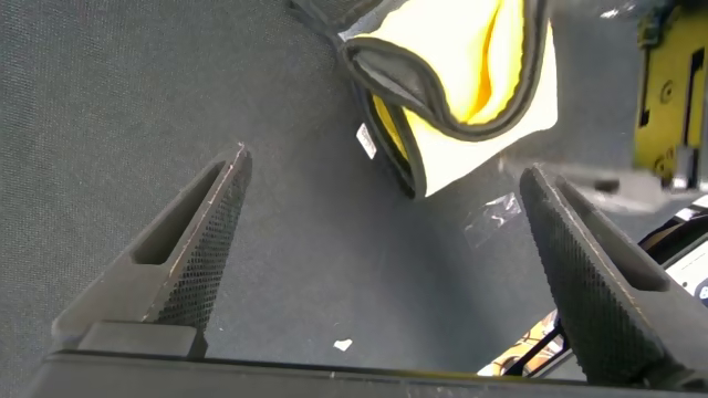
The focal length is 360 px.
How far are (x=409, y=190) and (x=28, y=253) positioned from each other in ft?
0.912

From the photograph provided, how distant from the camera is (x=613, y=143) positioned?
33.7 centimetres

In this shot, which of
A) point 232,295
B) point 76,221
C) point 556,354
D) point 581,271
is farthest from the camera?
point 556,354

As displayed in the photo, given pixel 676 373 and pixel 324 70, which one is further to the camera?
pixel 324 70

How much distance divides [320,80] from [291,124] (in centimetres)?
3.8

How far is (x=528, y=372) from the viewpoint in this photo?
1.241 feet

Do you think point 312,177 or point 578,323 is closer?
point 578,323

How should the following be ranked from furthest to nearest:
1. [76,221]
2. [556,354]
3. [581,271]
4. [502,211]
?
[556,354] → [502,211] → [76,221] → [581,271]

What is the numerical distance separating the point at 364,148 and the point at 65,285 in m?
0.237

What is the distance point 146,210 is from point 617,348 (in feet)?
0.876

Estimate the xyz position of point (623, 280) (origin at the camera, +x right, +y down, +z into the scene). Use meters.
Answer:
(0.061, 0.018, 0.078)

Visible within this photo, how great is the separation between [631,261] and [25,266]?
1.074 ft

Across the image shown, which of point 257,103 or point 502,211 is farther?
point 502,211

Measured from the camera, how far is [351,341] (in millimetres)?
319

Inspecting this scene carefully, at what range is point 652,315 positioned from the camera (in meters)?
0.070

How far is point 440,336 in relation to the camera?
343 millimetres

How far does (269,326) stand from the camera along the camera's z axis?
29.5 cm

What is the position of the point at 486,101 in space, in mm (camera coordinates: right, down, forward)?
(85, -59, 219)

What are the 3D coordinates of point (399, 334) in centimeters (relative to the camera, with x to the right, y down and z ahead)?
(4.9, 12.7, 33.0)

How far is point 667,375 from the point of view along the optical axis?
2.51 inches

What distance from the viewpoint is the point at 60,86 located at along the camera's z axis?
223mm

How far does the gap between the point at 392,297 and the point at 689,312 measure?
259 mm

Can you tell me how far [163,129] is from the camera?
24.2 cm
